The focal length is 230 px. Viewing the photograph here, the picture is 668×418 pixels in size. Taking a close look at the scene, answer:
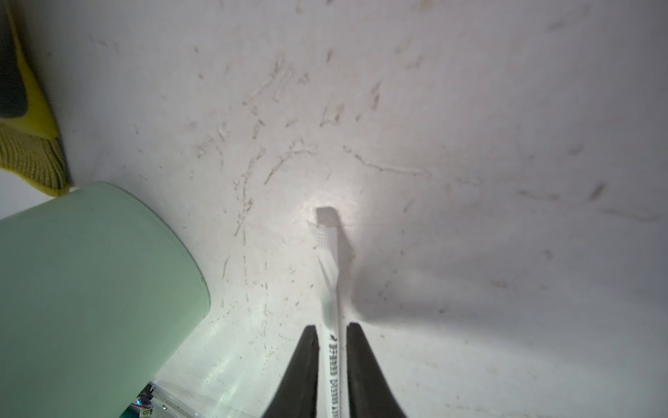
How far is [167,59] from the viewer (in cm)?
7.7

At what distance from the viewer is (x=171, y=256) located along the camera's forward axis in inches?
4.85

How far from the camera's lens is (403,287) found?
0.083 metres

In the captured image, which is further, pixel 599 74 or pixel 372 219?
pixel 372 219

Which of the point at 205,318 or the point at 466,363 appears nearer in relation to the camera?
the point at 466,363

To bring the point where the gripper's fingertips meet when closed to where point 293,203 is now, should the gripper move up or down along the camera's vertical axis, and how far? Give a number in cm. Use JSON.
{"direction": "up", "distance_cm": 5.1}

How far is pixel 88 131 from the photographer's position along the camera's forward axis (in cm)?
11.4

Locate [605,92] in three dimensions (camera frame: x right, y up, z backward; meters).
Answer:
(0.052, 0.019, -0.044)

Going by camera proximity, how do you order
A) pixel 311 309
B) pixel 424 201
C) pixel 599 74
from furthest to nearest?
1. pixel 311 309
2. pixel 424 201
3. pixel 599 74

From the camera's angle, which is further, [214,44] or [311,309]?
[311,309]

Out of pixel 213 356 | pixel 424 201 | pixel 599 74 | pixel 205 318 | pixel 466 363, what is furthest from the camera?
pixel 213 356

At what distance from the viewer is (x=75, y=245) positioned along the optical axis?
0.334ft

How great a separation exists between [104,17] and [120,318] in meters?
0.111

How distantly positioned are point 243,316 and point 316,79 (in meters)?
0.133

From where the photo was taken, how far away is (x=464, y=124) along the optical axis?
0.054 metres

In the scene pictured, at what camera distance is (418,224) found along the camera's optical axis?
0.231ft

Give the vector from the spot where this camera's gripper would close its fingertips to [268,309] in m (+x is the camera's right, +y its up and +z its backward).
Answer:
(-0.034, -0.002, -0.031)

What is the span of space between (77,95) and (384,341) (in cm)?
16.9

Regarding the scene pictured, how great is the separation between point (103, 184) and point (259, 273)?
0.099m

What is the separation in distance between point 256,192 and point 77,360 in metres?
0.096

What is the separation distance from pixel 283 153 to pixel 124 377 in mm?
125

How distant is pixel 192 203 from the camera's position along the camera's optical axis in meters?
0.108

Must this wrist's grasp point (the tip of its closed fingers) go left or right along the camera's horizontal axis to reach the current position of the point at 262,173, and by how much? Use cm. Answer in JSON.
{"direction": "left", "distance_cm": 2.5}

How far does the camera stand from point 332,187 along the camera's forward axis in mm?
76

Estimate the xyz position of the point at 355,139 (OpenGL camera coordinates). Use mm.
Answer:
(7, 17, -66)

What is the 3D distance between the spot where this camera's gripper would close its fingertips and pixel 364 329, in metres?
0.016

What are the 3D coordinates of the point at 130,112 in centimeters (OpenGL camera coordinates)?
(-8.1, 3.5, -9.6)
